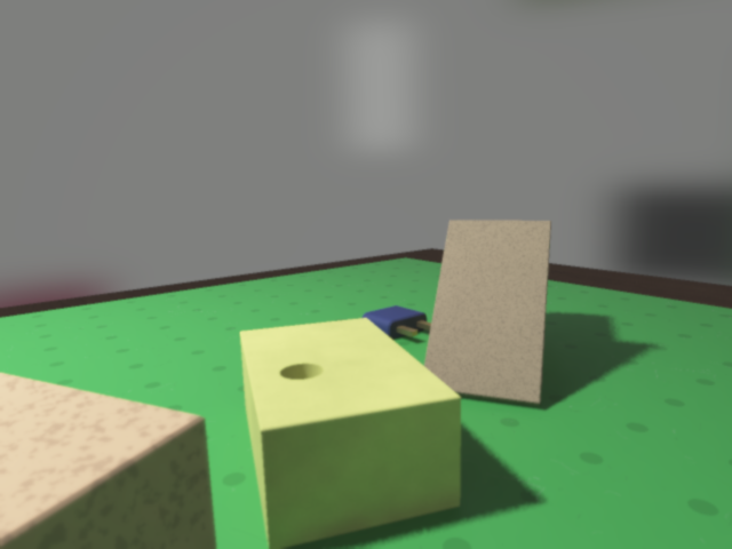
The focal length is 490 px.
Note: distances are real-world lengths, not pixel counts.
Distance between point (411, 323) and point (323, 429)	23.9 centimeters
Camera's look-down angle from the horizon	11°
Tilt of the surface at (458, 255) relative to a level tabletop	50°
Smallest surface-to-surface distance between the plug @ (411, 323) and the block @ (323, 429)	8.8 centimeters
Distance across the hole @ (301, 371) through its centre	1.9 centimeters
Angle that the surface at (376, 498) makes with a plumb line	0°
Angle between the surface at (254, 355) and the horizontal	0°
